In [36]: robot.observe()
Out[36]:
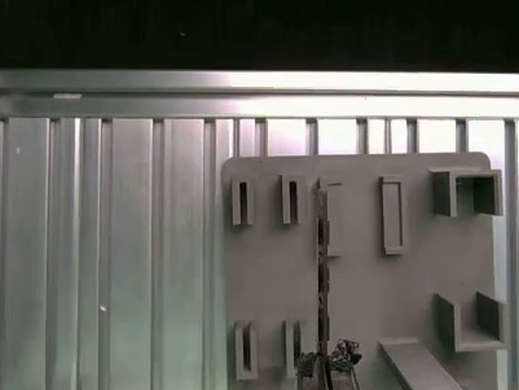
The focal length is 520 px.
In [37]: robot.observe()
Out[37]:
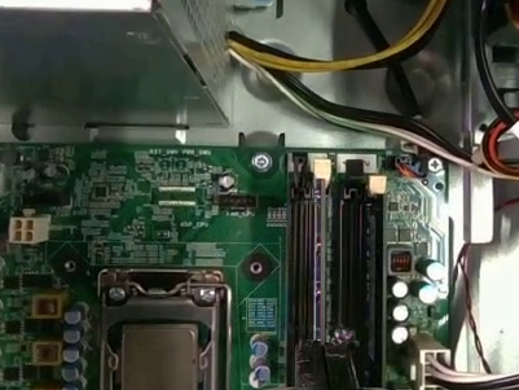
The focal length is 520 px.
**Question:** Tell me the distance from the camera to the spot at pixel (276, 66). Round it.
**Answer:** The spot at pixel (276, 66) sits about 19 centimeters away.

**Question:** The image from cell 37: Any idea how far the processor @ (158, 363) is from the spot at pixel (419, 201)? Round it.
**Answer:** Roughly 12 centimeters in a straight line.

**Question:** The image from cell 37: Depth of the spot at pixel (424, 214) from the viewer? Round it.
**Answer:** The camera is 21 centimeters from the spot at pixel (424, 214).

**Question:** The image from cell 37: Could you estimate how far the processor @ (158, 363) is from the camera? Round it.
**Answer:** It's about 21 centimeters away.

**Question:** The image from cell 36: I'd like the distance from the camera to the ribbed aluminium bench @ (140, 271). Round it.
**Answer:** 40 centimeters or so.

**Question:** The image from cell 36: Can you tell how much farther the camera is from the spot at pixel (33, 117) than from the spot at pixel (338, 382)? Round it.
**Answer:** Estimated 26 centimeters.

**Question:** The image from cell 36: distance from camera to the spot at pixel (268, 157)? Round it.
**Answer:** Roughly 39 centimeters from the viewpoint.

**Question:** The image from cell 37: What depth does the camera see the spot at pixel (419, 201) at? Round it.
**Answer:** Looks like 21 centimeters.

